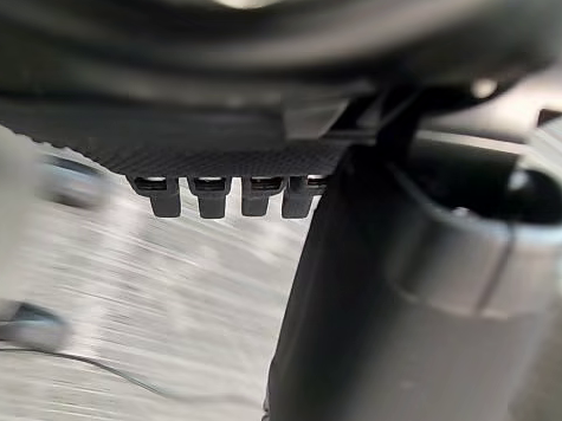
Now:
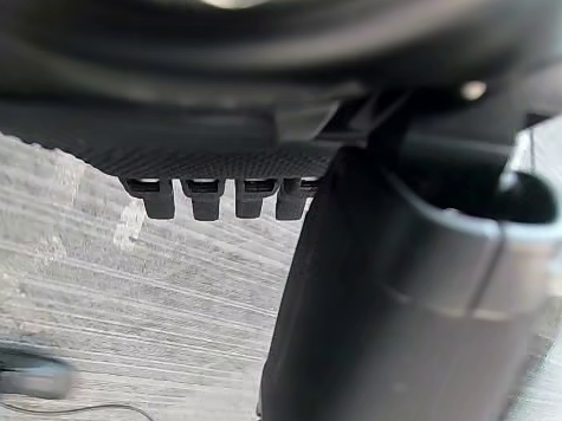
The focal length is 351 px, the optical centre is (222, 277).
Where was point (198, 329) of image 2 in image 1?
hidden
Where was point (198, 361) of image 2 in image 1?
hidden
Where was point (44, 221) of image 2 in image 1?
[221, 225]
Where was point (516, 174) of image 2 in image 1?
on the gripper
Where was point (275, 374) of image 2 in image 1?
on the gripper
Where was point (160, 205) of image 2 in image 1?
on the gripper
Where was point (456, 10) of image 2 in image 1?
on the gripper
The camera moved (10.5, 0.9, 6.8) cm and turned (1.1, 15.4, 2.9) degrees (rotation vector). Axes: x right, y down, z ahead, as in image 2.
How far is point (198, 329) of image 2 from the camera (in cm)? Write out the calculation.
In image 1: hidden, so can't triangulate
Estimated depth ≈ 74.8 cm
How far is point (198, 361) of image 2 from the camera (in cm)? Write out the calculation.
In image 1: hidden, so can't triangulate
Estimated depth ≈ 76.6 cm
